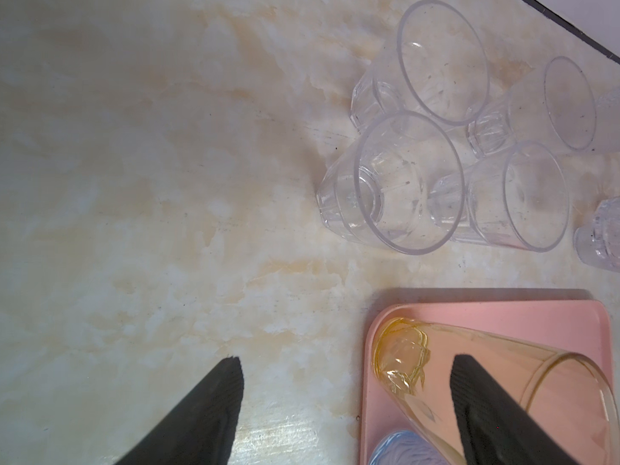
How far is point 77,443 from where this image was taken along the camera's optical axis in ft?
0.626

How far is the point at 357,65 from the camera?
25.8 centimetres

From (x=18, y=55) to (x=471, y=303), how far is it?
385mm

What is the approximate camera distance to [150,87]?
0.206 m

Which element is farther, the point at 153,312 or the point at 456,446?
the point at 153,312

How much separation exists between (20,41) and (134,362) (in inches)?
7.63

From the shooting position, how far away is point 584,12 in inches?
15.43

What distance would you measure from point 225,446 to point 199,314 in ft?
0.426

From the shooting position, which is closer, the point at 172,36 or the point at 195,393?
the point at 195,393

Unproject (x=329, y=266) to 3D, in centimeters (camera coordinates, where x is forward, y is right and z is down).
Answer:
(24.3, 1.9, 2.6)

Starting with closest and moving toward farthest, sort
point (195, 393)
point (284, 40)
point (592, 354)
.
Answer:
point (195, 393)
point (284, 40)
point (592, 354)

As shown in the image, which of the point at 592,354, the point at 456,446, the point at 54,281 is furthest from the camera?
the point at 592,354

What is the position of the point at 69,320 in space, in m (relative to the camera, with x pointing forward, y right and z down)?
(0.191, -0.140, 0.047)

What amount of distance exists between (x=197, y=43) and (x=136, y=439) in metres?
0.253

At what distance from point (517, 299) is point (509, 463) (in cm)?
32.3

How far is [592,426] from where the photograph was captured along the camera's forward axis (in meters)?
0.144

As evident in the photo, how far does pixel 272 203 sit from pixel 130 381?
139mm

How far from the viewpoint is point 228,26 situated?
0.731 feet

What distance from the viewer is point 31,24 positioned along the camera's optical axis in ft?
0.617

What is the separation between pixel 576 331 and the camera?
34.2 centimetres

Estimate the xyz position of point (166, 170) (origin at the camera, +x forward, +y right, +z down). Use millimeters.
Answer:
(208, -97, -41)

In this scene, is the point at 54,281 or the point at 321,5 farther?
the point at 321,5

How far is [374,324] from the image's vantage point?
0.242 metres
